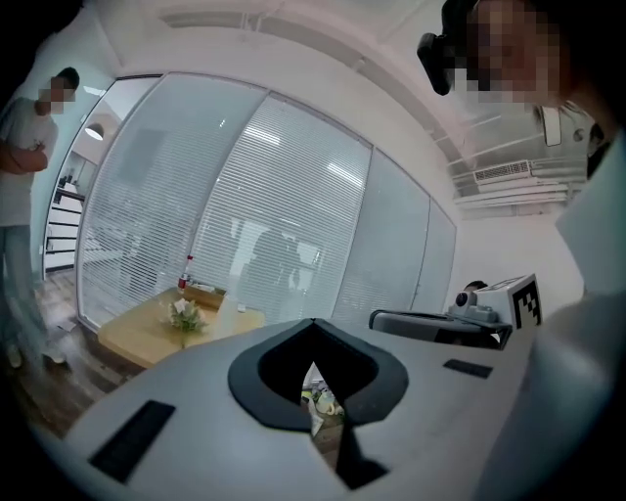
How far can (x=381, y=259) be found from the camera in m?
1.256

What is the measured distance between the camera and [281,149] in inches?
37.00

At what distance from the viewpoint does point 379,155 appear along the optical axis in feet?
4.099

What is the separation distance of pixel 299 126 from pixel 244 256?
108.8 centimetres

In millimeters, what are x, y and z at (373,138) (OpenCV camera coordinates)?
(603, -1120, 1232)

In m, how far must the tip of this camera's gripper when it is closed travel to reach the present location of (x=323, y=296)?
1.003

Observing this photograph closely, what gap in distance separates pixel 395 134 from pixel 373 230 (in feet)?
4.279

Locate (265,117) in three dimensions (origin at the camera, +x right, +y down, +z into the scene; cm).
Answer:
(-37.1, -101.1, 88.7)

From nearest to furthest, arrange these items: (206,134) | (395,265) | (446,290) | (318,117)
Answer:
1. (206,134)
2. (318,117)
3. (395,265)
4. (446,290)

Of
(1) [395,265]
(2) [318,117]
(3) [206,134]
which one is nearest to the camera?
(3) [206,134]

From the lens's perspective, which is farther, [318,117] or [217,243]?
[318,117]

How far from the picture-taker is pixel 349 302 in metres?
1.140

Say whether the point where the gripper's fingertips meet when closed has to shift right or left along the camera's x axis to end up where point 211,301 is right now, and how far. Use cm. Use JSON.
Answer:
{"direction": "left", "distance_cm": 56.0}

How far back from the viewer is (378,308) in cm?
125.7

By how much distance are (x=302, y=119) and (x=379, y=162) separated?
0.804 metres

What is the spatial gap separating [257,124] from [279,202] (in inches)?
25.50

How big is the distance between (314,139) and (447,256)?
237.5 centimetres

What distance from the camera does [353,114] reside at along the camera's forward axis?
1.155m

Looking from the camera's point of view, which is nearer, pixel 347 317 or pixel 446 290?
pixel 347 317

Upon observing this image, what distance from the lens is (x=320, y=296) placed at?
1054mm

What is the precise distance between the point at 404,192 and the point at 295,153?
1175 mm

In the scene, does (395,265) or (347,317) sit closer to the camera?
(347,317)

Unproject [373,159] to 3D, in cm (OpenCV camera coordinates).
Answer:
(56.4, -84.3, 122.1)

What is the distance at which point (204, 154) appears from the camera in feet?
2.454

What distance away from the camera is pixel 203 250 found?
2.556 ft

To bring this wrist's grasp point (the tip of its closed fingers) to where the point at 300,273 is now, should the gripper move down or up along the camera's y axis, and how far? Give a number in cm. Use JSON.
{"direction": "down", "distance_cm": 11.8}

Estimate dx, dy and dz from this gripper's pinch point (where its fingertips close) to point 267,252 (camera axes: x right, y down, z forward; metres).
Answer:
(-0.304, -0.026, 0.812)
